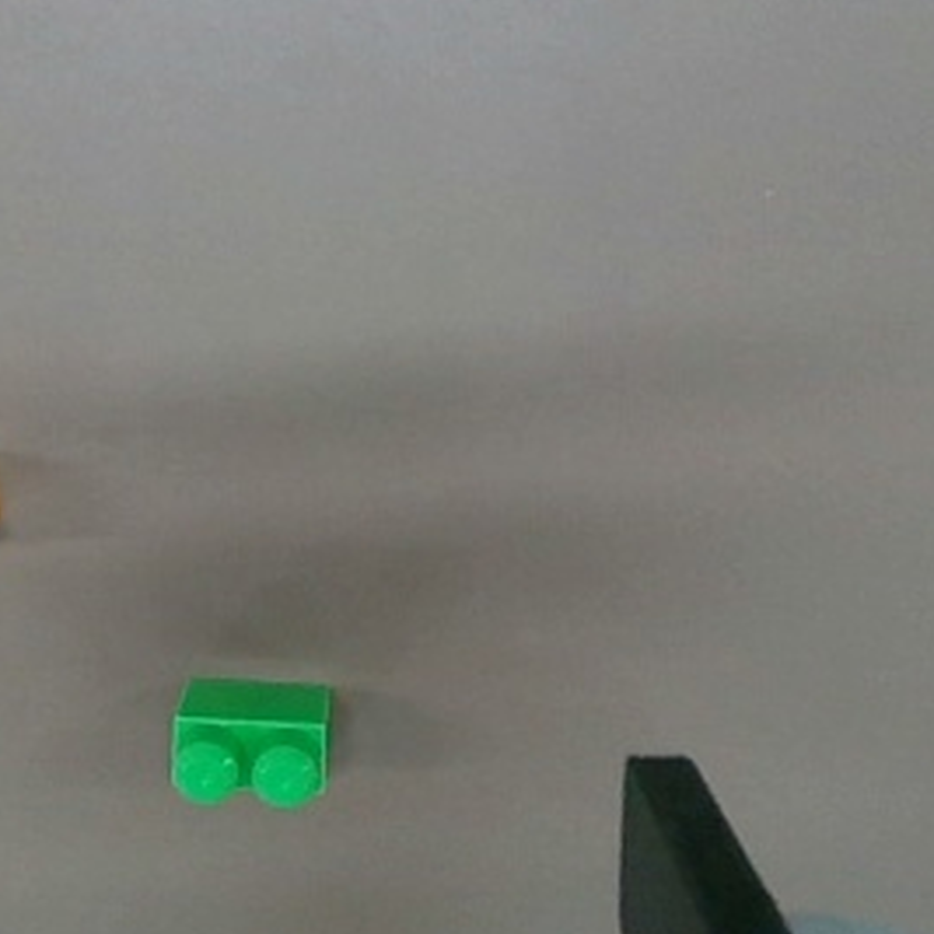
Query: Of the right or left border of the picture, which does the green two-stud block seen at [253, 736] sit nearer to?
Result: left
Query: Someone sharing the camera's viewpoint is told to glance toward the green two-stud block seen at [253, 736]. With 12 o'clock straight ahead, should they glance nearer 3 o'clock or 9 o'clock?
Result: 9 o'clock
